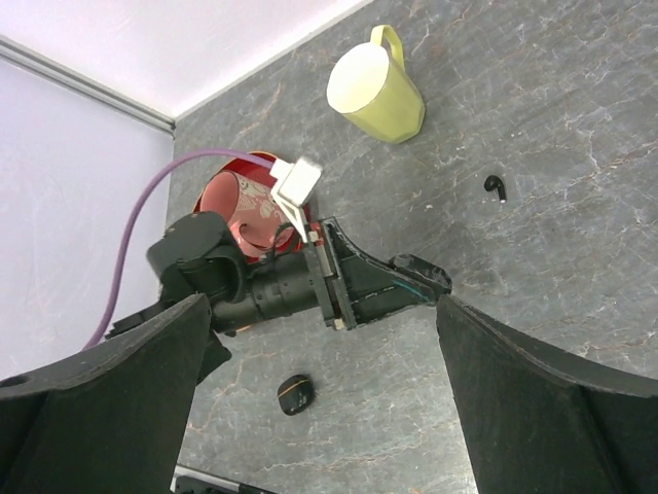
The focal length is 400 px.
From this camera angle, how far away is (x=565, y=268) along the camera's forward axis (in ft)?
1.232

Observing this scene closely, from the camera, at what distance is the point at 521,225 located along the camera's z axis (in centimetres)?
40.8

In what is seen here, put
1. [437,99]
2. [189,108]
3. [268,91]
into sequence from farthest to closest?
1. [189,108]
2. [268,91]
3. [437,99]

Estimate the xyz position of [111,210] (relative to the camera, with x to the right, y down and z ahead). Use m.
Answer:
(-0.462, -0.080, 0.856)

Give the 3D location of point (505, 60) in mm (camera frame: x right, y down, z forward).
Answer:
(204, -215, 456)

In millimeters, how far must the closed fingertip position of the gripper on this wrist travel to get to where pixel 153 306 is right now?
247

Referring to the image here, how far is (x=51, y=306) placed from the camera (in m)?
0.741

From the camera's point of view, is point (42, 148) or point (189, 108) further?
point (189, 108)

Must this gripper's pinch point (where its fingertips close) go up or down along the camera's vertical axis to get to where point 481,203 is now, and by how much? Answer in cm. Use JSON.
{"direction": "up", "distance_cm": 6.9}

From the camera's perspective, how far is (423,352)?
0.447m

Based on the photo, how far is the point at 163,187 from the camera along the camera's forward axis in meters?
0.926

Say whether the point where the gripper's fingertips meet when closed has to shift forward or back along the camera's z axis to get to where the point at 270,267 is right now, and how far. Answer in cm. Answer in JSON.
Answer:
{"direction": "forward", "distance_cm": 22.1}

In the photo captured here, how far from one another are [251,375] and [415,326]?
0.282 metres

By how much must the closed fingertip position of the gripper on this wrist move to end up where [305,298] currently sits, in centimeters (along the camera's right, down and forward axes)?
(-1.7, 2.6, 21.6)

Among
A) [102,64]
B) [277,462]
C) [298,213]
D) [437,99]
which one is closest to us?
[298,213]

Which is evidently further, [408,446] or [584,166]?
[408,446]

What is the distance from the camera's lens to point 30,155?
752mm

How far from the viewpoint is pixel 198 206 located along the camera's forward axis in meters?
0.756

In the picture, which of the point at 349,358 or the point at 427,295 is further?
the point at 349,358

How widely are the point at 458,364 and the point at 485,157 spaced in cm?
37.6

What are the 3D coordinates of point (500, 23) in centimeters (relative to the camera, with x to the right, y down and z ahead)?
(20.5, -26.5, 46.9)

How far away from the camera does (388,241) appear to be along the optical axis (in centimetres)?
50.4

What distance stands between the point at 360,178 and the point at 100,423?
1.645ft

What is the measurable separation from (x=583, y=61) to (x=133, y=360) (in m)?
0.486

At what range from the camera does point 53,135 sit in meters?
0.789

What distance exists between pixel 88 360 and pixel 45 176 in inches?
33.60

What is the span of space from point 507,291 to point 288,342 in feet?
1.004
